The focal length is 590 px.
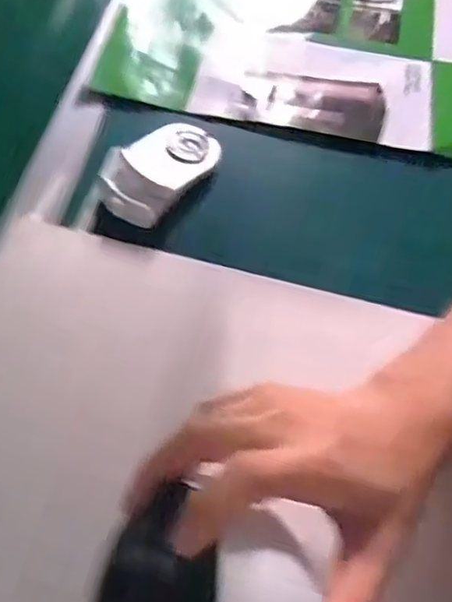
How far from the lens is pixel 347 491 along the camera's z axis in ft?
0.953

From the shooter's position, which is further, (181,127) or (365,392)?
(181,127)

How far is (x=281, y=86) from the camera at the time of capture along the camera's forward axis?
1.797 ft

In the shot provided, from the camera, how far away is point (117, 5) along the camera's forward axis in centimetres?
57.3

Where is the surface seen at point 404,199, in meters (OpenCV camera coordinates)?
(0.157, -0.093, 0.555)

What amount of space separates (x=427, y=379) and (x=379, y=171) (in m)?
0.235

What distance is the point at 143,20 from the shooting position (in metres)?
0.564

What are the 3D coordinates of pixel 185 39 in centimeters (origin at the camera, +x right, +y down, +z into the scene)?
(-4.1, -26.5, 57.4)

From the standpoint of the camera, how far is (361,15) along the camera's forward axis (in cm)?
62.1

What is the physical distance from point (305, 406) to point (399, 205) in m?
0.299

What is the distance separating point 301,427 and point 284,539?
0.161 feet

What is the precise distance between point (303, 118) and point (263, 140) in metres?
0.043

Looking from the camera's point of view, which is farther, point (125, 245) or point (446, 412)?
point (125, 245)

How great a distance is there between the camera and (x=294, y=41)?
588mm

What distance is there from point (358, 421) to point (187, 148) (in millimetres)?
276

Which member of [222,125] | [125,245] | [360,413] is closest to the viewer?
[360,413]

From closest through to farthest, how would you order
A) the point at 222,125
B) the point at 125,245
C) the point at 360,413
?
the point at 360,413 → the point at 125,245 → the point at 222,125

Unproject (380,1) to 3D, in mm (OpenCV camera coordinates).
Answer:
(163, -318, 626)

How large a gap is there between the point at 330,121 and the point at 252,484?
0.370 meters

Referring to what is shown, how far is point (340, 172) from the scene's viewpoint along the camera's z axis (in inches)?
21.46

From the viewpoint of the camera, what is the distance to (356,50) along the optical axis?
1.942 ft

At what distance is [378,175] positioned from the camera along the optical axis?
543mm
